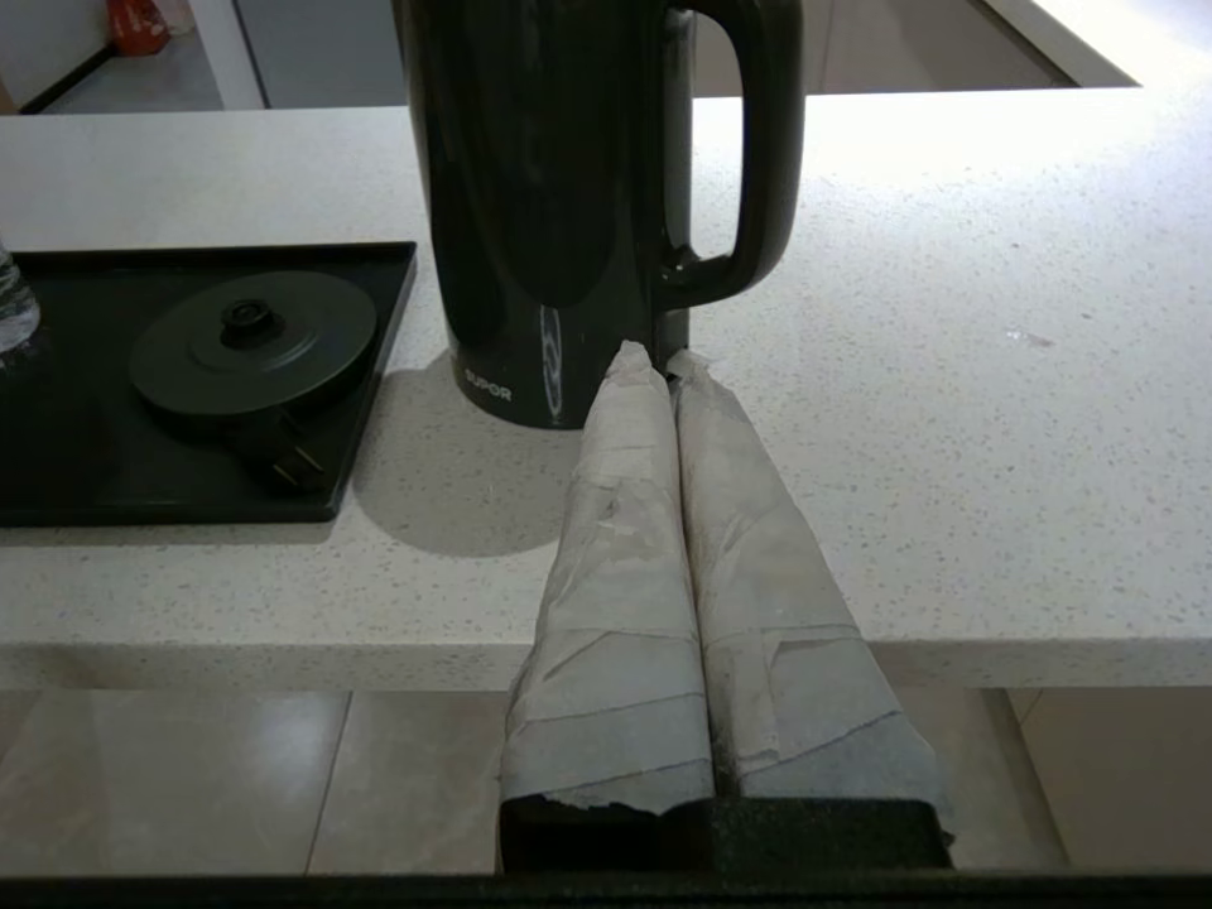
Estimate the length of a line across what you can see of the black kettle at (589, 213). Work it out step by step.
True span ≈ 16.2 cm
Endpoints: (429, 213), (793, 213)
Span in the image = 793 − 429 = 364 px
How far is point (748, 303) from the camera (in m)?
0.51
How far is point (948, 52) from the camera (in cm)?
129.7
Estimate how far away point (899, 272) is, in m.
0.53
